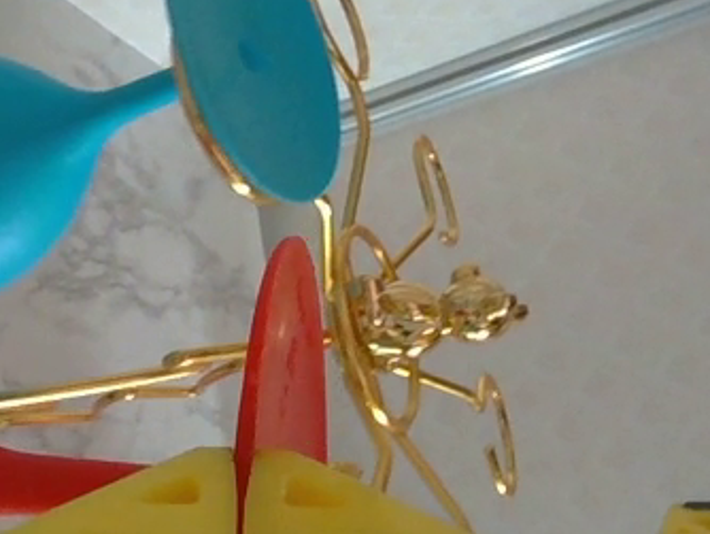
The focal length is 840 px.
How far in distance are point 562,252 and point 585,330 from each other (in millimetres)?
81

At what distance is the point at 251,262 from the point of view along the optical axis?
2.913 ft

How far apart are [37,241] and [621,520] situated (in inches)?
27.83

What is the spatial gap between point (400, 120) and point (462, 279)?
71.1 cm

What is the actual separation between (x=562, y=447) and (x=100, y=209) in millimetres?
489

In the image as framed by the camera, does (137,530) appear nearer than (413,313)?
Yes

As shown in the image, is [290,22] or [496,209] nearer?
[290,22]

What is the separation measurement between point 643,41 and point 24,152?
795 millimetres

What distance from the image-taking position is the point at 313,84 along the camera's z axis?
21.3 centimetres

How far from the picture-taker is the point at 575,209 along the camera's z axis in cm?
87.3

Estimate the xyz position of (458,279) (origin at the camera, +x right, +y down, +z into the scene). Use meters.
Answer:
(0.031, 0.004, 0.263)

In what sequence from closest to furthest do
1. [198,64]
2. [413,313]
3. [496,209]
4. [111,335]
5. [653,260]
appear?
[198,64] → [413,313] → [111,335] → [653,260] → [496,209]

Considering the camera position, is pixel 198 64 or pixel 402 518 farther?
pixel 198 64

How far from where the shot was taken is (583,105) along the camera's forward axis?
0.891m

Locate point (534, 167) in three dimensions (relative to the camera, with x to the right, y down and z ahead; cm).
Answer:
(18.3, -10.5, 89.6)

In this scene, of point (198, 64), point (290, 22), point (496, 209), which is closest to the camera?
point (198, 64)

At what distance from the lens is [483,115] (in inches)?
36.49

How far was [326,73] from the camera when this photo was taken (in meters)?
0.220

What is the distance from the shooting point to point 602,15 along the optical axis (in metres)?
0.869

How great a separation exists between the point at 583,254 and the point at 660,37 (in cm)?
23.2

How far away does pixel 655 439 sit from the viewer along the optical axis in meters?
0.808

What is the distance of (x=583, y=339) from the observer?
846 millimetres

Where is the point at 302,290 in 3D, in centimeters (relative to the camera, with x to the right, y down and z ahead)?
(-0.8, 0.4, 13.1)
